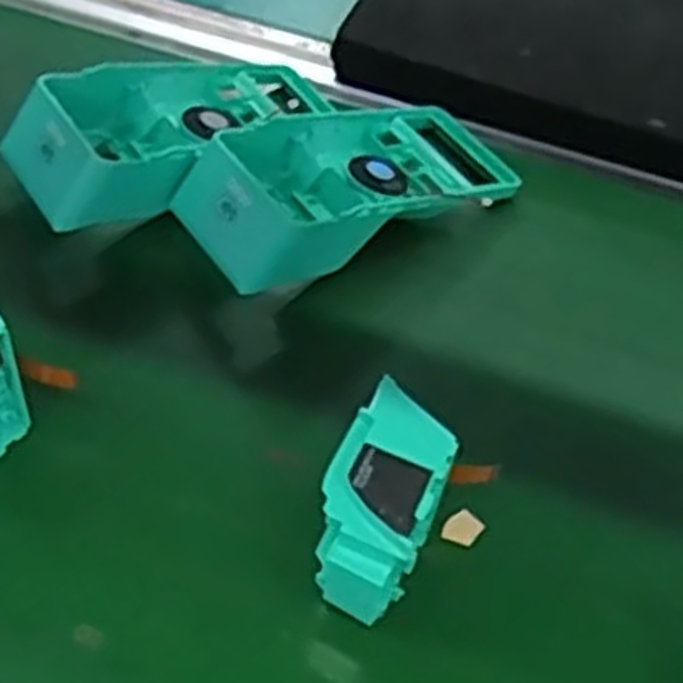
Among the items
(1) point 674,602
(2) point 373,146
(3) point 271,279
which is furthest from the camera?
(2) point 373,146

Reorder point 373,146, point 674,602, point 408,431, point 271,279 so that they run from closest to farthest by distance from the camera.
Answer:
point 408,431
point 674,602
point 271,279
point 373,146

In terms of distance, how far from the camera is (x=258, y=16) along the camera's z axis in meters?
0.678

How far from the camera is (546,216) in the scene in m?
0.593

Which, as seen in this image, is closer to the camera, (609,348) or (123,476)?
(123,476)

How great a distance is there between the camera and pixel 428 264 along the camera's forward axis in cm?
55.4

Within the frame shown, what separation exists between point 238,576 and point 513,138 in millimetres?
338

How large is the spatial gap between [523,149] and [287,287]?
188 millimetres

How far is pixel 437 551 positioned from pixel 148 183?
23.6cm

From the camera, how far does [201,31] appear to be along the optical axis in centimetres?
66.7

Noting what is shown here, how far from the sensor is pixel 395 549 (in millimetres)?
371

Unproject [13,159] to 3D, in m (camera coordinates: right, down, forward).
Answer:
(-0.171, -0.095, 0.532)

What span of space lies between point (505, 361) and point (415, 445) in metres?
0.150

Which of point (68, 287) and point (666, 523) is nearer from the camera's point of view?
point (666, 523)

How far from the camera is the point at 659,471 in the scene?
49.0 cm

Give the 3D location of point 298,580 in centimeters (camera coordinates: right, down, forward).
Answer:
(-1.8, 10.0, 42.4)

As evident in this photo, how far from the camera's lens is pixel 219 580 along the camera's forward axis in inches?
16.57

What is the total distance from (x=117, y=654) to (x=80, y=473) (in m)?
0.087

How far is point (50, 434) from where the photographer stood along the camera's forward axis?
465 millimetres

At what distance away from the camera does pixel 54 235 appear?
0.538 m

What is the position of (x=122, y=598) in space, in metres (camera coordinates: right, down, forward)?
(-0.091, 0.106, 0.415)

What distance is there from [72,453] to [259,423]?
8.7cm

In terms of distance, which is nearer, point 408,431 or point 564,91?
point 408,431
